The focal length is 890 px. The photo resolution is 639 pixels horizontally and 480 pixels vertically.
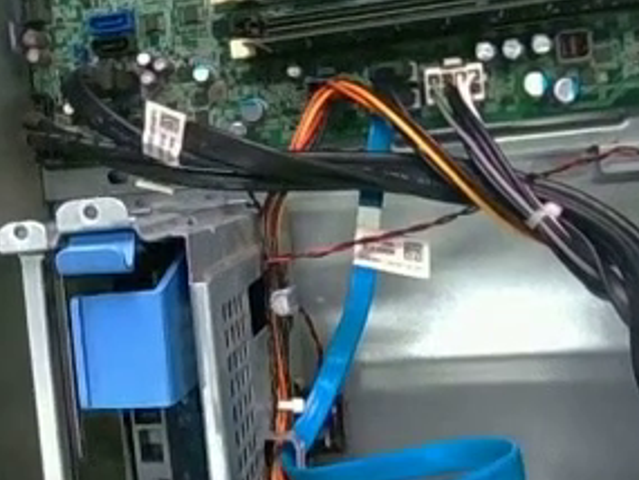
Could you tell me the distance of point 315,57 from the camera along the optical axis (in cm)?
32.1

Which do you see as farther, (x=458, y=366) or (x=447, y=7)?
(x=458, y=366)

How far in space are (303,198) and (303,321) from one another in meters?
0.051

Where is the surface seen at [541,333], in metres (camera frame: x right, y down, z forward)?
(0.079, 0.033, 0.345)

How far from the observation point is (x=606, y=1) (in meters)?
0.306

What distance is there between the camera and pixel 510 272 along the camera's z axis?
34.4 centimetres

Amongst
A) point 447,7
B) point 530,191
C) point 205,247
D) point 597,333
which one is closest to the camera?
point 205,247

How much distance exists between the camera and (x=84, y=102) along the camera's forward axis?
11.05 inches

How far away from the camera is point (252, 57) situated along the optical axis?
323 mm

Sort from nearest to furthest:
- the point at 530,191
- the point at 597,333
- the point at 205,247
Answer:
the point at 205,247
the point at 530,191
the point at 597,333

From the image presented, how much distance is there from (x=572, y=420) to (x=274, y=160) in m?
0.159

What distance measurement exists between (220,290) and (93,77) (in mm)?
126

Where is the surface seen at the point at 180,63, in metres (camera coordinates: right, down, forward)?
(-0.053, -0.067, 0.332)

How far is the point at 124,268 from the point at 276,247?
90 millimetres

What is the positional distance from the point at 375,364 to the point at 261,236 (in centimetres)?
9.3

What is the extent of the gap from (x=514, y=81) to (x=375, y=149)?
62mm

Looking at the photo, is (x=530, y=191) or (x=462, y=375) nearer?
(x=530, y=191)

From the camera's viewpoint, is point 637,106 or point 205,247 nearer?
point 205,247

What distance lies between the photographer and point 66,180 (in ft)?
1.151

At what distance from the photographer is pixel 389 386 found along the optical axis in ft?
1.159

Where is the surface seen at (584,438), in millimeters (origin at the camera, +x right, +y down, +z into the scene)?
(94, 71, 346)

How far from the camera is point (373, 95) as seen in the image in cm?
28.4

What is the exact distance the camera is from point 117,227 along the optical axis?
0.197 metres
